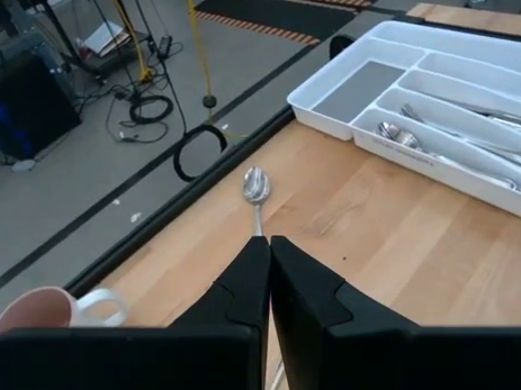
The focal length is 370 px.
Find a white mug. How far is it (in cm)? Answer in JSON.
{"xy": [46, 309], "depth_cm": 40.7}
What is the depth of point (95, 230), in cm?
175.8
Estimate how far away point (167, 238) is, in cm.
52.7
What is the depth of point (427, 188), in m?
0.485
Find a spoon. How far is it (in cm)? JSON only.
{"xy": [257, 187], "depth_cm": 53.3}
